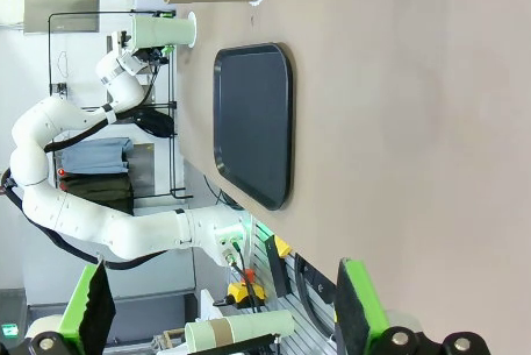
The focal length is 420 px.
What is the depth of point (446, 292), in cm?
33.3
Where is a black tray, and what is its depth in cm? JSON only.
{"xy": [252, 99], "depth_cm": 72.9}
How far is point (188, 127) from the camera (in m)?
1.168
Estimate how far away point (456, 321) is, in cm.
31.8
